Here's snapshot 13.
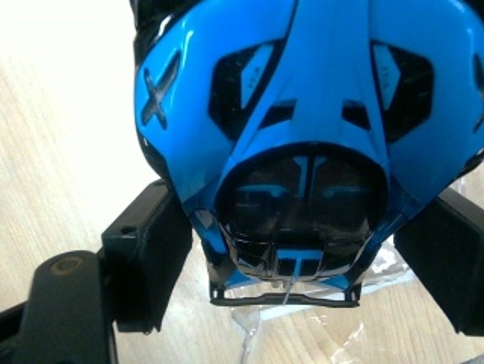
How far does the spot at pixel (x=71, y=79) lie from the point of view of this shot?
About 22.7 cm.
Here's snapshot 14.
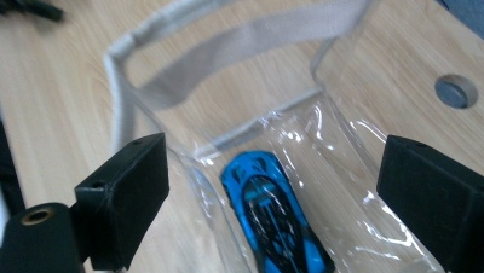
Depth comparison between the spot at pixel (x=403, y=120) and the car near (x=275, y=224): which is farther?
The spot at pixel (x=403, y=120).
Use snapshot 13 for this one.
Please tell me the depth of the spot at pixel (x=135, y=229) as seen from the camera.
About 7.2 cm.
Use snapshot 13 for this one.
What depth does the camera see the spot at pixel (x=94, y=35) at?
About 22.3 cm.
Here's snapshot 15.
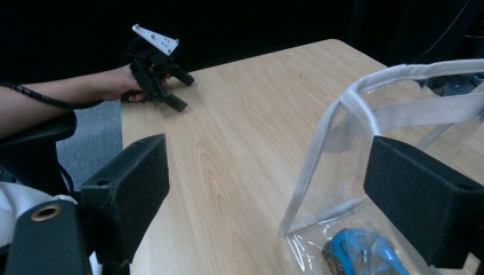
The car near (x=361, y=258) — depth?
About 25.8 cm.
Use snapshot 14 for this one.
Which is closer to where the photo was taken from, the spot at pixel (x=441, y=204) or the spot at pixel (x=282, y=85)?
The spot at pixel (x=441, y=204).
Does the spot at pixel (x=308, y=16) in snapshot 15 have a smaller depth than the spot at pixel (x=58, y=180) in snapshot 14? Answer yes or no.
No.
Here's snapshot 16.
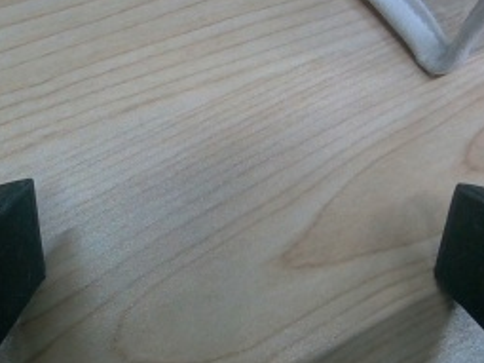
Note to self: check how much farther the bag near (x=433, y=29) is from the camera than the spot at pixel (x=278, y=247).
About 3.3 cm.
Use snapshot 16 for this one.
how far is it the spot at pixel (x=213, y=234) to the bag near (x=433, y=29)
About 9.8 cm.
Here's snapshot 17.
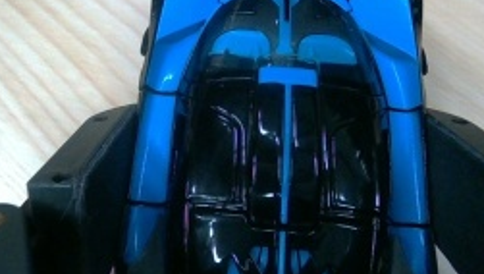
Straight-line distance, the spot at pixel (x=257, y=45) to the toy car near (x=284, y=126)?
About 1.8 cm.
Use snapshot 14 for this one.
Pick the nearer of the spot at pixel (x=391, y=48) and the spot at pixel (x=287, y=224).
The spot at pixel (x=287, y=224).
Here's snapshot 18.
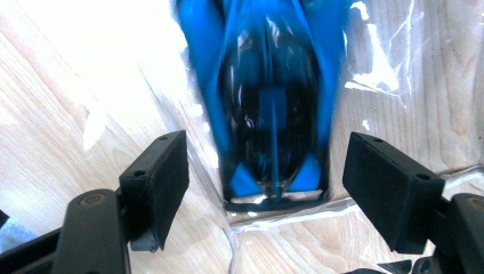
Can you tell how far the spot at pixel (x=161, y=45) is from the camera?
About 13.6 cm.
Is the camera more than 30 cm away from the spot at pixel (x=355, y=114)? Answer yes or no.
No.
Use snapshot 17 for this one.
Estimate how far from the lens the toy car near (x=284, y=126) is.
About 7.4 cm.
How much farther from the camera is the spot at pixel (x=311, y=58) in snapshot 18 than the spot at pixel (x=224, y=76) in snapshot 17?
4.1 cm.
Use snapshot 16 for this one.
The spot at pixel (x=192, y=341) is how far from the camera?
About 9.4 cm.
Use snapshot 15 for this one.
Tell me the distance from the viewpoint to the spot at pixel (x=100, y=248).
About 6.5 cm.
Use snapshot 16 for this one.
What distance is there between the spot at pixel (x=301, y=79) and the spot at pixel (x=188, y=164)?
About 4.5 cm.
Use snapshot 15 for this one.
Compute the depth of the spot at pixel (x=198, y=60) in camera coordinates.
About 70.6 cm.
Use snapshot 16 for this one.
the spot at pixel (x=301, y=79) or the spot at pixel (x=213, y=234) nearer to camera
The spot at pixel (x=213, y=234).
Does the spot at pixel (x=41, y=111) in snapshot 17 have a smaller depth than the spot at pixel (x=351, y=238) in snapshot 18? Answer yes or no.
Yes.
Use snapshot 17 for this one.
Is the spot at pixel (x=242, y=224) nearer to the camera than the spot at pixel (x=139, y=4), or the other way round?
The spot at pixel (x=242, y=224).
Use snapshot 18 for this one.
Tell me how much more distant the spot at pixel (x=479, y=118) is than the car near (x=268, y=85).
About 3.1 cm.
